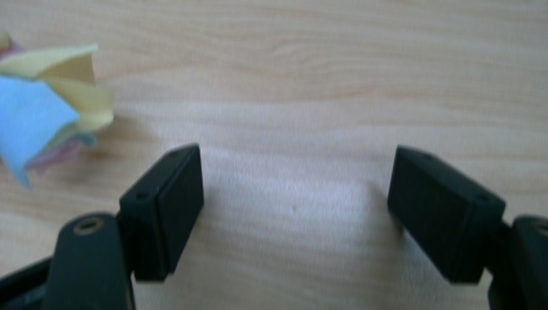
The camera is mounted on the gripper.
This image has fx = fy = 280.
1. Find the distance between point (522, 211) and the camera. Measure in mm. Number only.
101
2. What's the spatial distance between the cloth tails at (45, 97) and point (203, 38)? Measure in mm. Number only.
80
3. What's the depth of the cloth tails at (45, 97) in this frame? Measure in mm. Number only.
84
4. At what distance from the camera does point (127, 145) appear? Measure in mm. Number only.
113
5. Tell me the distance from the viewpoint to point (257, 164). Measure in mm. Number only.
109
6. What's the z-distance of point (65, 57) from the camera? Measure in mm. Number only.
88
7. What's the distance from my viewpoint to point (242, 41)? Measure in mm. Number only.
142
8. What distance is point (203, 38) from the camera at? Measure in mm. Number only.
144
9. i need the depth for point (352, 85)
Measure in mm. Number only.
128
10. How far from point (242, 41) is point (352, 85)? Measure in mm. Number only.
59
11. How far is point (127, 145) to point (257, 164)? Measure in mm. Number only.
54
